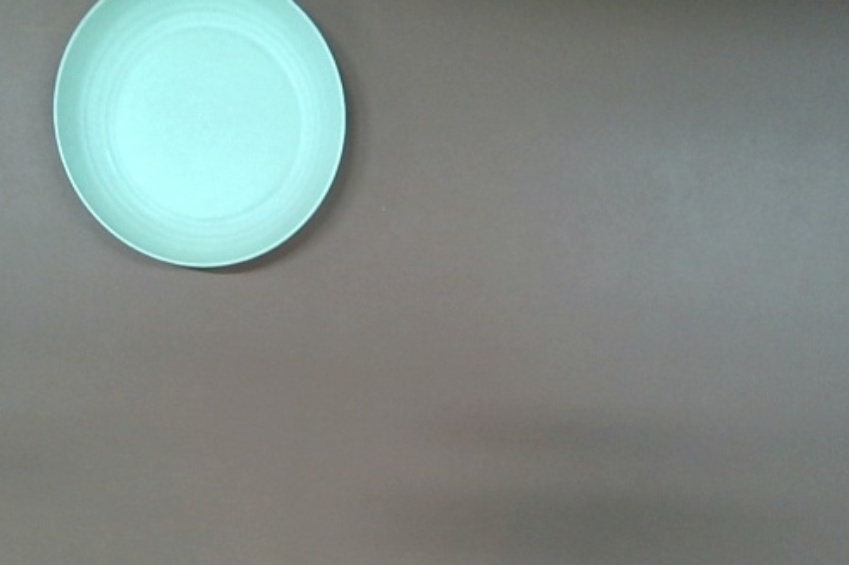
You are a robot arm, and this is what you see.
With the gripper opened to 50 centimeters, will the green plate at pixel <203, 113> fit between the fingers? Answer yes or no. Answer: Yes.
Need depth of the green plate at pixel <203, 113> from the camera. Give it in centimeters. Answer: The range from the camera to the green plate at pixel <203, 113> is 53.5 centimeters.
